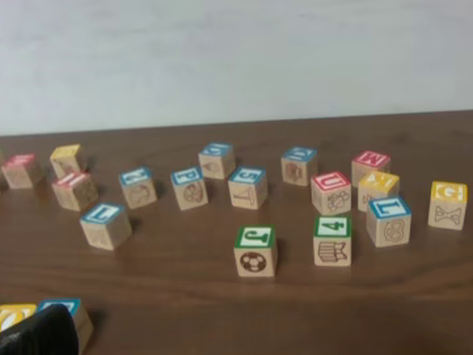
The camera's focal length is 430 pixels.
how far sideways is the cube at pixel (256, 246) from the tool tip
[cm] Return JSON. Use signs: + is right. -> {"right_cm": -2.2}
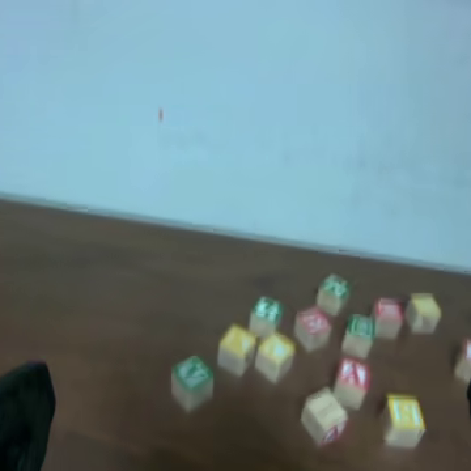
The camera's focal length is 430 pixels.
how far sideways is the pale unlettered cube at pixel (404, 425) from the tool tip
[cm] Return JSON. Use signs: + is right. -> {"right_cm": 13.4}
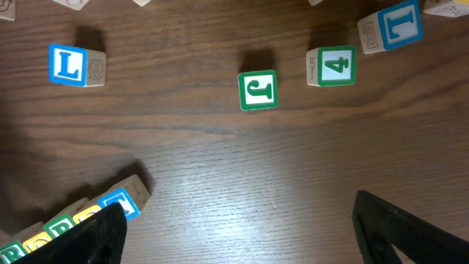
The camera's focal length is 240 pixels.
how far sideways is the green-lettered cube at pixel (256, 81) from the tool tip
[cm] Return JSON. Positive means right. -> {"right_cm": 1.9}
